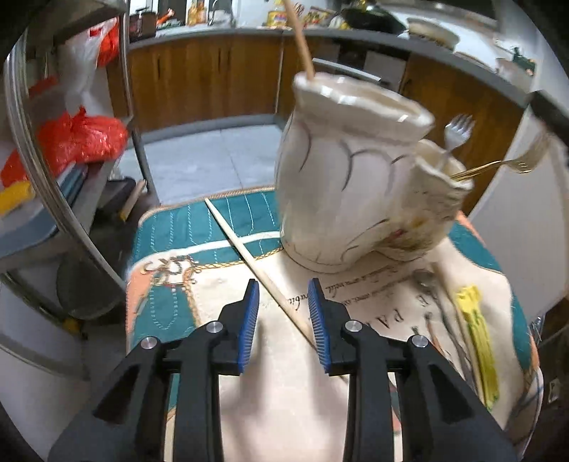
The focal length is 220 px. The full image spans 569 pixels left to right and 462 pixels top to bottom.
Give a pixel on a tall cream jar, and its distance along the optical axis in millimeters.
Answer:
(338,178), 103 millimeters

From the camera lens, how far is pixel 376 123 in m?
0.081

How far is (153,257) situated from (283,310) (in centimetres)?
11.6

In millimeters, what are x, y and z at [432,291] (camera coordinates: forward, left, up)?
(170, -146, -56)

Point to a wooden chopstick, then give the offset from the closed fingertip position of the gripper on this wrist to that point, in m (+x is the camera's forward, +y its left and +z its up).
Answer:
(249,256), offset (0.044, 0.026, 0.016)

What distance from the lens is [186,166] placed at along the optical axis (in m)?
1.122

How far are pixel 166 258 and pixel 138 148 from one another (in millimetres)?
715

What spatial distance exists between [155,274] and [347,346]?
150 millimetres

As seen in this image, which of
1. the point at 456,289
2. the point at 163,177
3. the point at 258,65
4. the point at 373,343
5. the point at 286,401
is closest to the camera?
the point at 373,343

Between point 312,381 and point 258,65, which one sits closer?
point 312,381

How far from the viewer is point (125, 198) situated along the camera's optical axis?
60.7 cm

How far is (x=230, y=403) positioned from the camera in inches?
4.00

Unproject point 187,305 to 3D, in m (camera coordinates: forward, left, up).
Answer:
(0.142, 0.068, -0.052)

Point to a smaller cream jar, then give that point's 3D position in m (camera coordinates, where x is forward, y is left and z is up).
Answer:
(434,213), at (0.136, -0.116, 0.015)

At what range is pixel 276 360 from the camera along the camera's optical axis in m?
0.125

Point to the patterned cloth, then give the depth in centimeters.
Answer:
[171, 235], 17.8 centimeters

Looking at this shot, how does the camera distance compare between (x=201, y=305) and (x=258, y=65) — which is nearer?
(x=201, y=305)

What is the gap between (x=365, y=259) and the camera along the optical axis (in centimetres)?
18.8

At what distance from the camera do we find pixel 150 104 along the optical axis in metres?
1.079

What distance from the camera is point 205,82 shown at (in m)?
1.129

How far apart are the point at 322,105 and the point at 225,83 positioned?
151.2 centimetres
